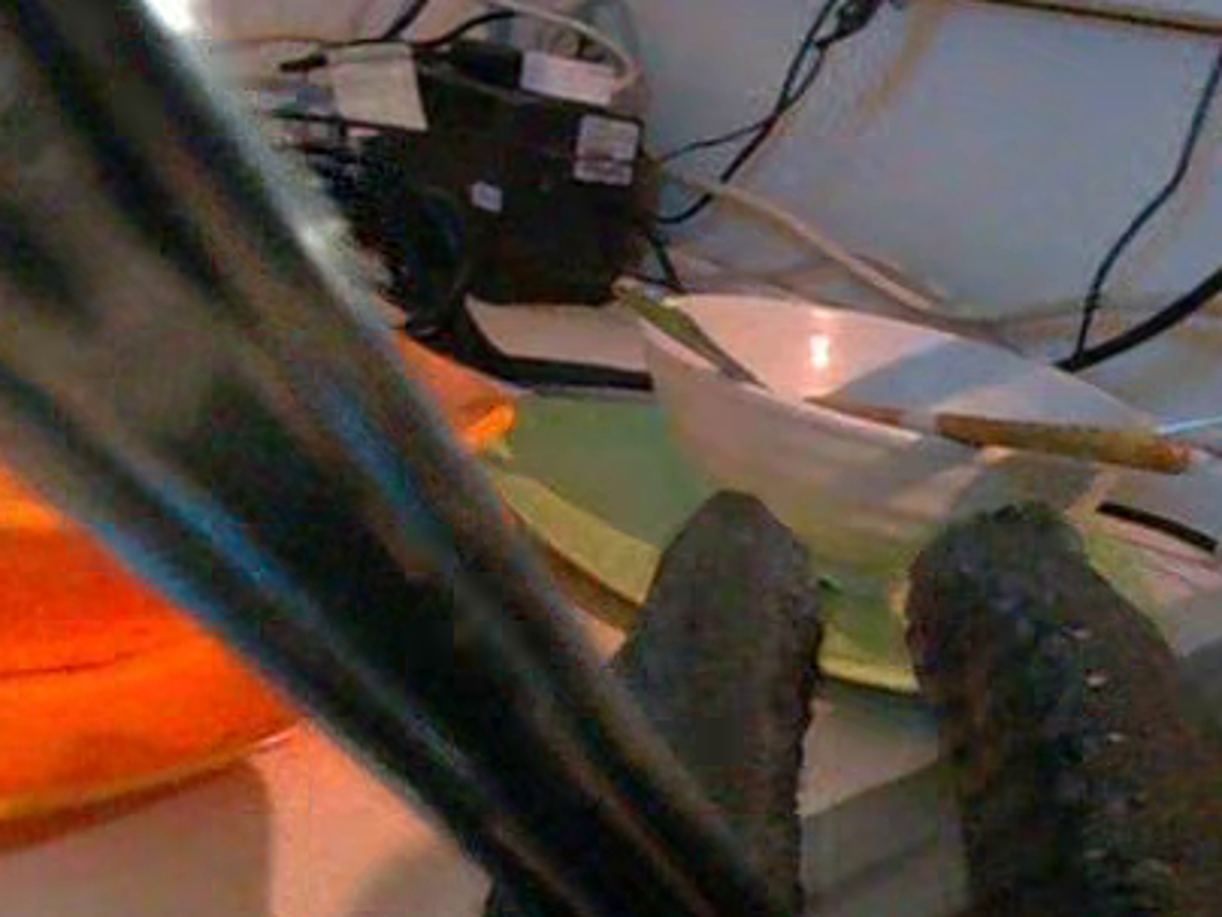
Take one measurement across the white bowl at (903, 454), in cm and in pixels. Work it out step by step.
True size ≈ 11.8 cm
Edge pixels: (657, 393), (1077, 498)
Size in the image = √((1077 - 657)² + (498 - 393)²) = 433 px
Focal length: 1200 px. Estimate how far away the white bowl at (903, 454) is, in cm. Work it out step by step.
Depth = focal length × true size / size in the image = 1200 × 11.8 / 433 = 32.7 cm
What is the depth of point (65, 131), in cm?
4.3
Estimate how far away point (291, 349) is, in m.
0.05
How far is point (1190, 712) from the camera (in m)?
0.07
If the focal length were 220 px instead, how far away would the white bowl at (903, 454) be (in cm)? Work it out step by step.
Depth = focal length × true size / size in the image = 220 × 11.8 / 433 = 6.0 cm
